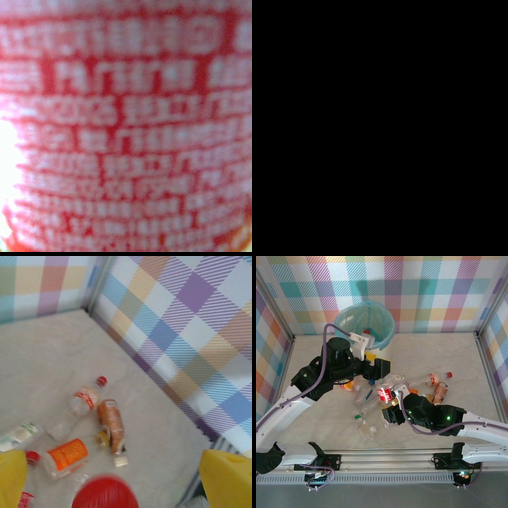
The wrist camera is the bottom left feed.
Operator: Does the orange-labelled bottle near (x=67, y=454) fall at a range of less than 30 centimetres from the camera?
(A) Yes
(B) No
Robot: (B)
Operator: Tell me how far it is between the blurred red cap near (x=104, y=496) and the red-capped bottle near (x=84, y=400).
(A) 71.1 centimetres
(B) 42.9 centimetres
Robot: (B)
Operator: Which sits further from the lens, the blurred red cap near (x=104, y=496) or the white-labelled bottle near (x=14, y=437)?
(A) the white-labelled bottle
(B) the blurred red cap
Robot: (A)
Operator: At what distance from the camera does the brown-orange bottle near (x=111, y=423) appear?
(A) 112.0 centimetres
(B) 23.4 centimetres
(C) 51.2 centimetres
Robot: (C)
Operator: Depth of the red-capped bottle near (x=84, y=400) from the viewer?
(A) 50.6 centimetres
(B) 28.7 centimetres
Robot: (A)
